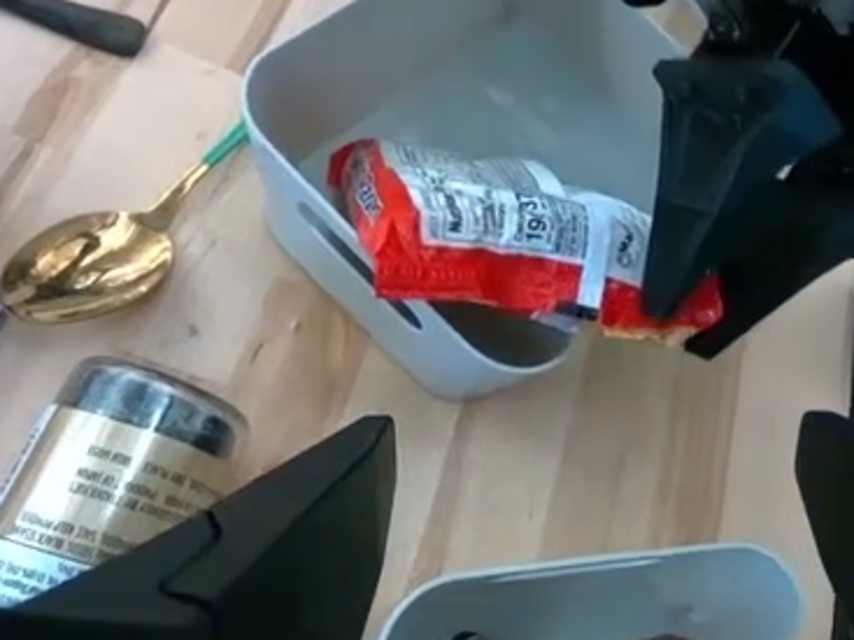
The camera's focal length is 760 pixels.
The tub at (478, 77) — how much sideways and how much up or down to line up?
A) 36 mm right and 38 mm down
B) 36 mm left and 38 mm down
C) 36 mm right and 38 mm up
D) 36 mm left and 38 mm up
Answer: D)
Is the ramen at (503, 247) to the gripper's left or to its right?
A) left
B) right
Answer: A)
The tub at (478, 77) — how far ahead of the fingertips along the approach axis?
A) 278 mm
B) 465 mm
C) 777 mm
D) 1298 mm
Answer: A)
